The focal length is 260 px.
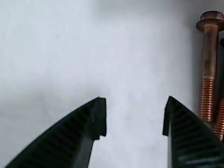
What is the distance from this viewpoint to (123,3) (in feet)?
0.66

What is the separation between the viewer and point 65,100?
0.18 m

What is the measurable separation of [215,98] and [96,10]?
0.11m

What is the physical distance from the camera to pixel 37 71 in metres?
0.19

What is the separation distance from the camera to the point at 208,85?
173 millimetres

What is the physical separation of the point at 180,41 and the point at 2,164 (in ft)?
0.48

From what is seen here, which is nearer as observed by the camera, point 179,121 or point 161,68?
point 179,121

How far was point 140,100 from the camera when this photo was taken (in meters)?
0.18

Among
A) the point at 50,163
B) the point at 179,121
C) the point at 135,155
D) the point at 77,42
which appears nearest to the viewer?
the point at 50,163

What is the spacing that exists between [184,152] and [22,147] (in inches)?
4.60

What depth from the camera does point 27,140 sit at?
0.573 ft

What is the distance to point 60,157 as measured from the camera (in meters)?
0.09

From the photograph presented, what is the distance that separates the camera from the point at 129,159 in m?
0.17

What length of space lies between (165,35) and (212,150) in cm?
11.5

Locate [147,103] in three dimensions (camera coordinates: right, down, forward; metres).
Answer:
(0.024, 0.013, 0.179)

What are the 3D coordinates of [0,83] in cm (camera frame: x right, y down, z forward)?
(-7.7, -0.1, 18.5)

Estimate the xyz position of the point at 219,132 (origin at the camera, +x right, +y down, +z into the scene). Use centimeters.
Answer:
(6.8, 3.1, 16.6)

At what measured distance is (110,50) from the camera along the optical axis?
7.47 inches

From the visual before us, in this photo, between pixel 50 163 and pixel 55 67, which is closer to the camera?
pixel 50 163

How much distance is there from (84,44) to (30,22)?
0.04 metres

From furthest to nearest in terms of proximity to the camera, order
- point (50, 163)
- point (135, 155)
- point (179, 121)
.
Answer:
1. point (135, 155)
2. point (179, 121)
3. point (50, 163)

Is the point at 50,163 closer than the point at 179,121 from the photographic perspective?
Yes

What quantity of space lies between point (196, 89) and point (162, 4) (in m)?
0.07
